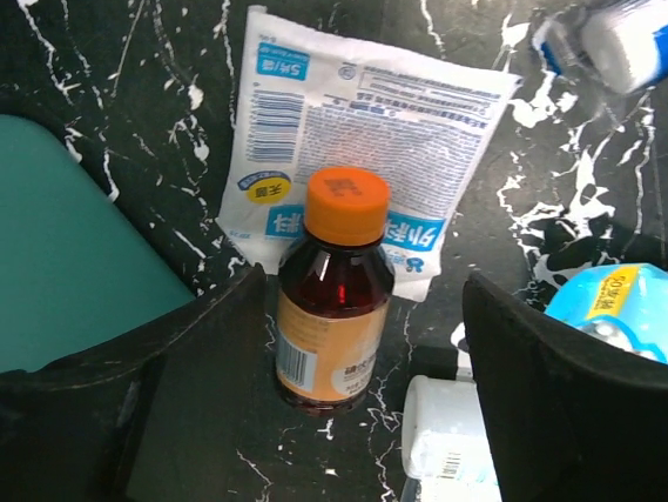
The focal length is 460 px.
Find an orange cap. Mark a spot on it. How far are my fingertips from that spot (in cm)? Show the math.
Where the fingertips would meet: pixel (361, 281), depth ≈ 14.9 cm
Orange cap: pixel (348, 196), depth ≈ 15.2 cm
Ahead = object depth - fingertip depth = 15.2 - 14.9 = 0.3 cm
Right of the fingertips ≈ -0.4 cm
Down from the fingertips ≈ -2.7 cm
Distance = sqrt(ahead^2 + right^2 + down^2) = sqrt(0.3^2 + (-0.4)^2 + (-2.7)^2) = 2.7 cm
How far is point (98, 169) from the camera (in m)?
0.193
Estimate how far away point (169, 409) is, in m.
0.081
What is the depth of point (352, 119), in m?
0.159
